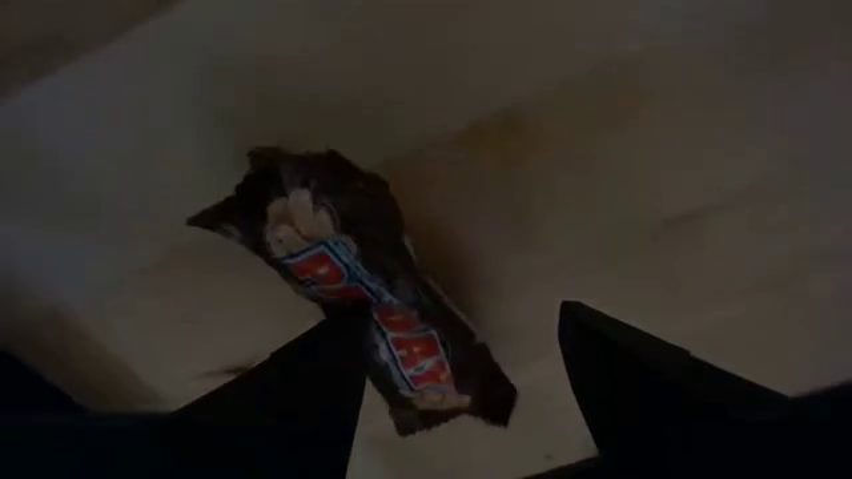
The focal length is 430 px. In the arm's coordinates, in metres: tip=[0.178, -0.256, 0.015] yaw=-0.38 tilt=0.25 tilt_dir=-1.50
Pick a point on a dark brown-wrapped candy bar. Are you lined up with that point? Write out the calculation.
Dark brown-wrapped candy bar: pixel (366, 300)
Going straight down, the gripper lands at: (468, 318)
Error right in the picture ≈ -0.024 m
Error up in the picture ≈ 0.012 m
Picture right, in the arm's axes = (cos(yaw), sin(yaw)) = (cos(-0.38), sin(-0.38)) = (0.929, -0.371)
Picture up, in the arm's axes = (-sin(yaw), cos(yaw)) = (0.371, 0.929)
Move = error right × picture right + error up × picture up = -0.024 × (0.929, -0.371) + 0.012 × (0.371, 0.929) = (-0.018, 0.020) m
Goal = tip + move = (0.178, -0.256) + (-0.018, 0.020) = (0.160, -0.236) m
Distance to move = √((-0.018)² + 0.020²) = 0.027 m
Lined up (within 0.02 m)? 0.027 ≥ 0.02, so no
